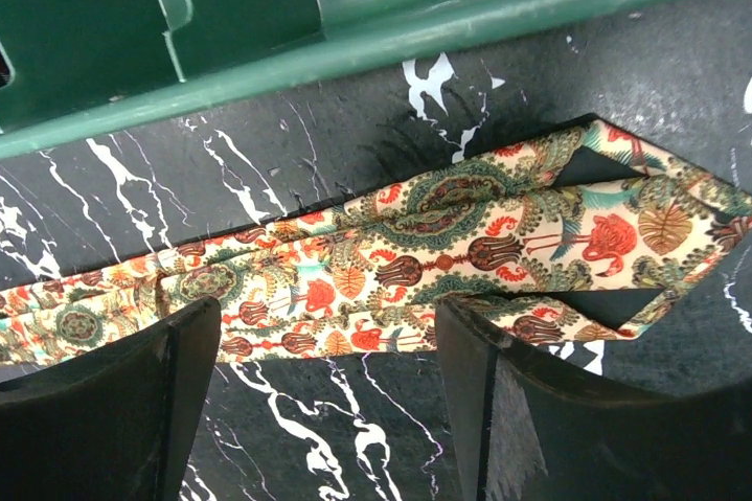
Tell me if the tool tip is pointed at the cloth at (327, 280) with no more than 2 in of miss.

Yes.

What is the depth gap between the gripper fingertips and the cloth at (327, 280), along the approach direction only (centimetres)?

2.9

